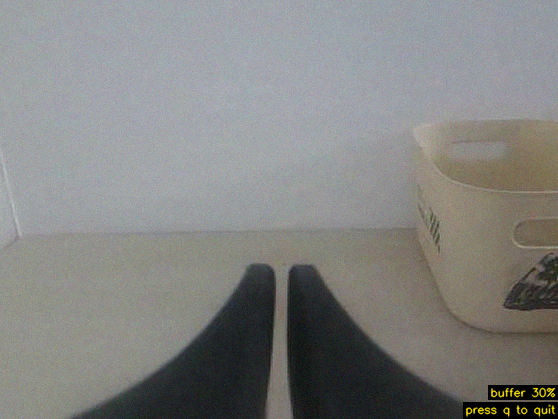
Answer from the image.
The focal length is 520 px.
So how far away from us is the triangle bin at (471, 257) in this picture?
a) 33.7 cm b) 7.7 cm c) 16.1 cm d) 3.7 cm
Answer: a
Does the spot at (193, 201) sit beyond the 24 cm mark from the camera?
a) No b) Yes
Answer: b
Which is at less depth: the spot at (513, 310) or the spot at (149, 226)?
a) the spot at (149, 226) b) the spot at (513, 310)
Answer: b
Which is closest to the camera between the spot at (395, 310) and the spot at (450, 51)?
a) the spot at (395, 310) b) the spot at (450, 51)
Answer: a
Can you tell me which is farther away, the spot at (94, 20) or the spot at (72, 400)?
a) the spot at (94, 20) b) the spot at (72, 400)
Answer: a
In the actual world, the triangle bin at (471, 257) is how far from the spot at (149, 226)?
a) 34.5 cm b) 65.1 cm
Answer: a
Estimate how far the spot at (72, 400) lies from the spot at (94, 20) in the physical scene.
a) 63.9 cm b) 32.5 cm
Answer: b
